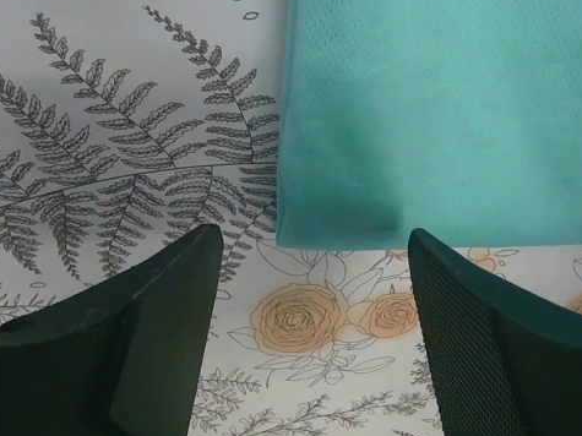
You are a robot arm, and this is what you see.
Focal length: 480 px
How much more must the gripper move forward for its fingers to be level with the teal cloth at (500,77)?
Approx. 3.7 centimetres
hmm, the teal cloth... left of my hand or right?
Right
